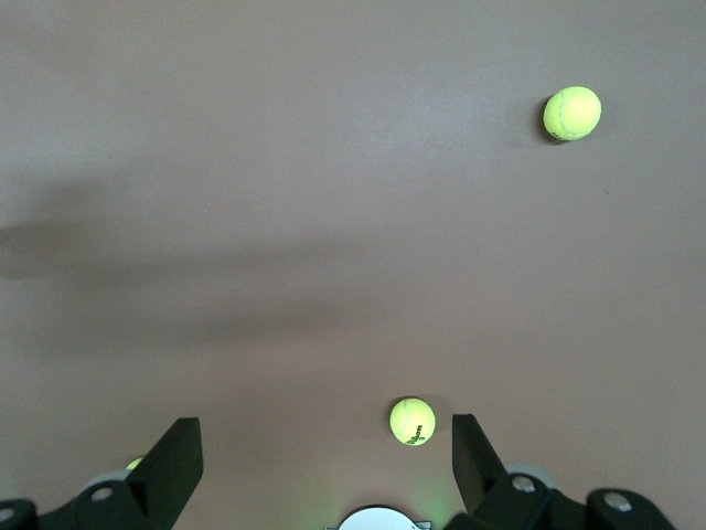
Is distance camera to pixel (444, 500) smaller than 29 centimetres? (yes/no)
No.
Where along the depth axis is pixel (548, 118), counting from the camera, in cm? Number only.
55.1
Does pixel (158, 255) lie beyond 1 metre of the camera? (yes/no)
No.
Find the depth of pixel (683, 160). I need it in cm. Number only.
58.6
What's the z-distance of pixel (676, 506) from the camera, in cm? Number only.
70.6
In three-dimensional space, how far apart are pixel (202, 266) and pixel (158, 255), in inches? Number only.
2.7
